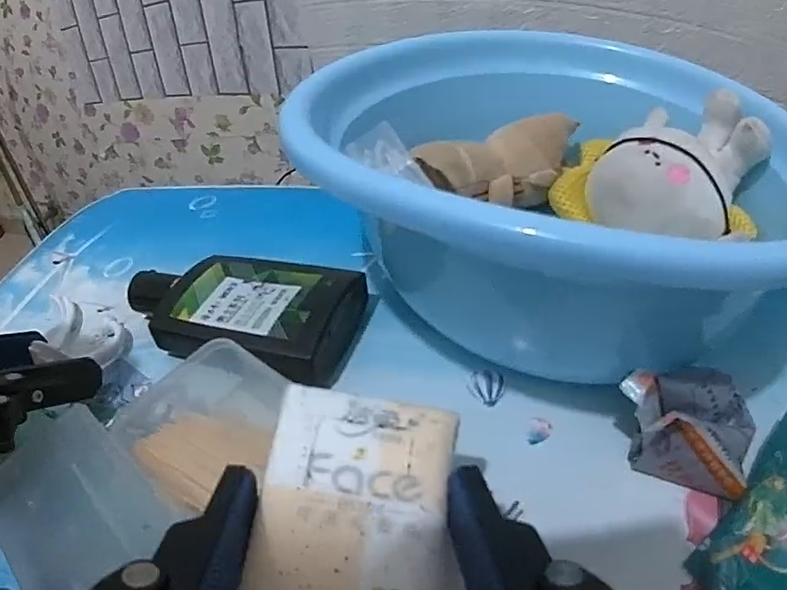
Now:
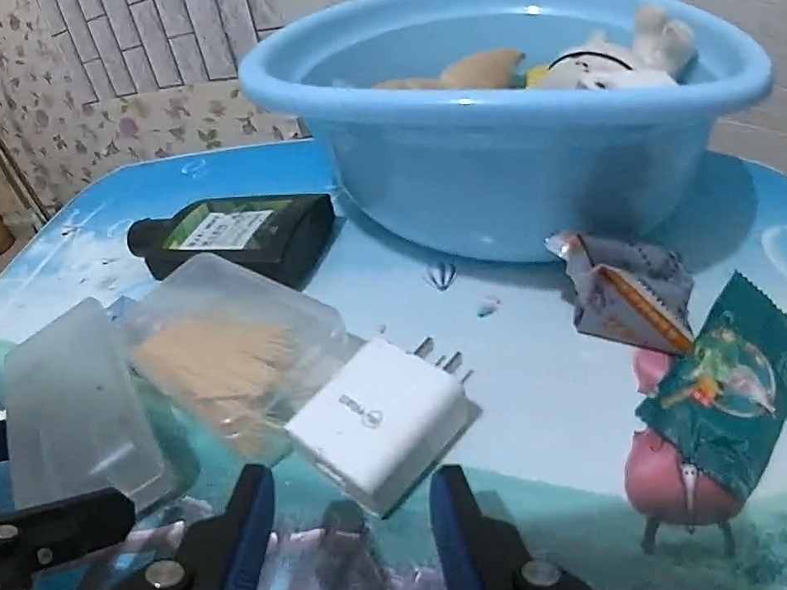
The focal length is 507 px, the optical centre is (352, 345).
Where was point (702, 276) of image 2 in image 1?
[752, 405]
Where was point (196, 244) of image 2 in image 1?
[210, 318]
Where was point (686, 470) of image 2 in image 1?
out of view
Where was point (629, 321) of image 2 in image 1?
[688, 467]
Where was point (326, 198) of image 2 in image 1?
[361, 277]
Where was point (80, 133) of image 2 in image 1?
[80, 133]
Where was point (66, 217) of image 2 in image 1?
[59, 241]
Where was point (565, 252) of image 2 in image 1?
[639, 395]
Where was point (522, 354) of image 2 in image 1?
[574, 493]
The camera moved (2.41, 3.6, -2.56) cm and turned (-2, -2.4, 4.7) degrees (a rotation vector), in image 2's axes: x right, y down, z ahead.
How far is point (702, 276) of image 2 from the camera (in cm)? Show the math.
Same point in image 1: (752, 405)
Lens distortion: too large to triangulate
Estimated depth ~ 18.7 cm
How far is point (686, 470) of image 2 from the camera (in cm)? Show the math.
Same point in image 1: out of view, so can't triangulate
Estimated depth ~ 13.6 cm
